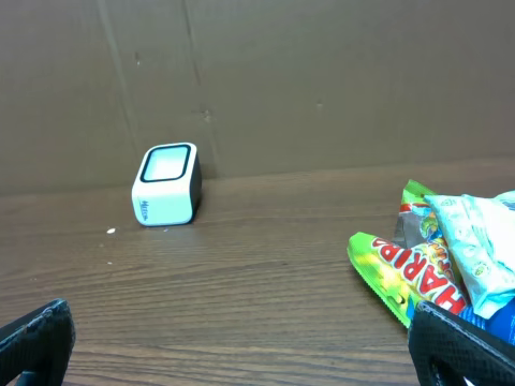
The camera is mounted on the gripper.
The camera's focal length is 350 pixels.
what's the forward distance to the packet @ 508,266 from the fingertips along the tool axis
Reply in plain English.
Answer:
Moving straight along its axis, the tool tip reaches the level of the packet @ 508,266 after 0.128 m.
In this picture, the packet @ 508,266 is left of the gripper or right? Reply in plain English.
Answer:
Horizontally, the packet @ 508,266 is offset from the gripper to the right.
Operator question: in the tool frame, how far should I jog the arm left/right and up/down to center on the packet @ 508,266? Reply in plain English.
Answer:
To center the packet @ 508,266 on the tool axis, the gripper moves 0.188 m to the right and 0.077 m down.
